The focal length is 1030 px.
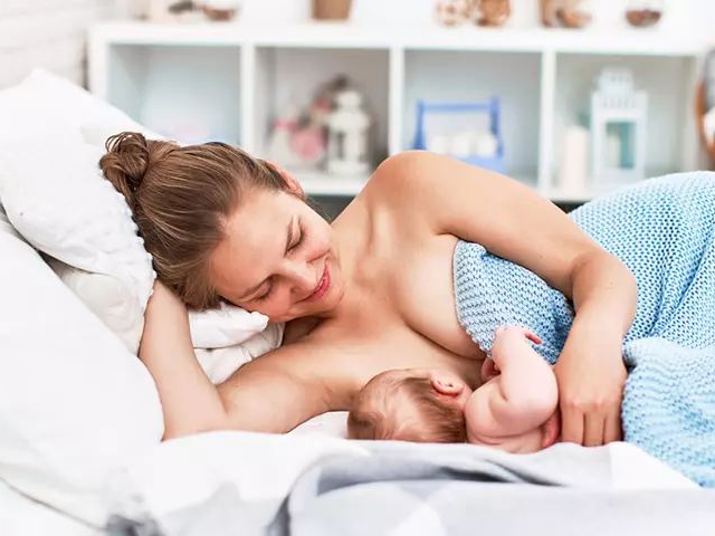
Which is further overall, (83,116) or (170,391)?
(83,116)

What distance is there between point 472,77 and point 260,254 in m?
2.38

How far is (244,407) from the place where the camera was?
4.51 ft

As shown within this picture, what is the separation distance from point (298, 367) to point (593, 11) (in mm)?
2272

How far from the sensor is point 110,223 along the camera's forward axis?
1304 millimetres

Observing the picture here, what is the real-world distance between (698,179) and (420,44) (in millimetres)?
1700

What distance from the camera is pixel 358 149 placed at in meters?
3.37

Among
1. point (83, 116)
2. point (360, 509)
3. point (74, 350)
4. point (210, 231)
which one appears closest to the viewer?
point (360, 509)

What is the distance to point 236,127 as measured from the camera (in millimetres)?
3654

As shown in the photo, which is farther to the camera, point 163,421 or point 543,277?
point 543,277

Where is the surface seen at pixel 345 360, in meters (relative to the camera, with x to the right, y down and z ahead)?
(-0.02, 0.13, 1.50)

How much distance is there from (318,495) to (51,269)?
1.65 ft

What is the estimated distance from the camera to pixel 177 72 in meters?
3.62

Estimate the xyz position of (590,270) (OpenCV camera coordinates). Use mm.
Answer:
(322, 4, 1425)

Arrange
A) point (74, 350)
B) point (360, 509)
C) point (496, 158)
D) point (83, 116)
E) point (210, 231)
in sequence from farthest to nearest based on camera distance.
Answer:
1. point (496, 158)
2. point (83, 116)
3. point (210, 231)
4. point (74, 350)
5. point (360, 509)

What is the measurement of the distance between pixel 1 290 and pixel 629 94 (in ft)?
8.51

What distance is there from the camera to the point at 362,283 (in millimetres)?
1588

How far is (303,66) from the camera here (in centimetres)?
359

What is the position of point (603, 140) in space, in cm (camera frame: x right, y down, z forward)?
(79, -41, 333)

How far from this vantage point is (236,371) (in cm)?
151

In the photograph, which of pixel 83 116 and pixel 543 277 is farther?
pixel 83 116

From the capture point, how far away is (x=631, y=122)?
3.38m

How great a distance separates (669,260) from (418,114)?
1.91m
